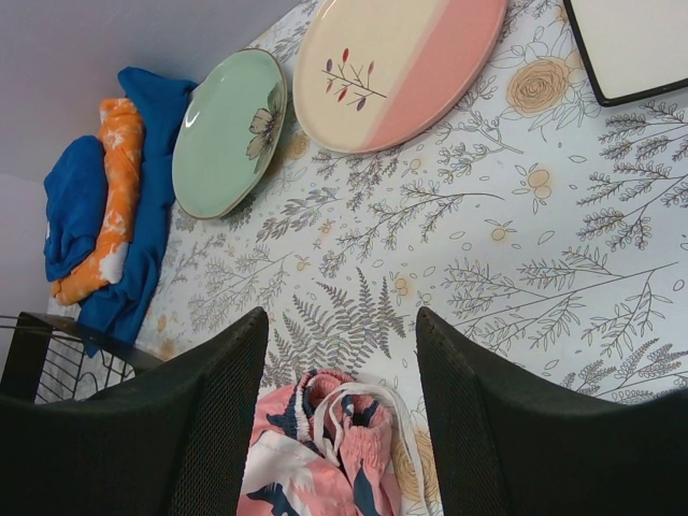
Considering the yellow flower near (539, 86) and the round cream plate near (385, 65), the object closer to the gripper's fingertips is the yellow flower.
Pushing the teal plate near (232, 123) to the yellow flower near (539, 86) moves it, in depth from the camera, closer
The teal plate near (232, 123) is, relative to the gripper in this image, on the left.
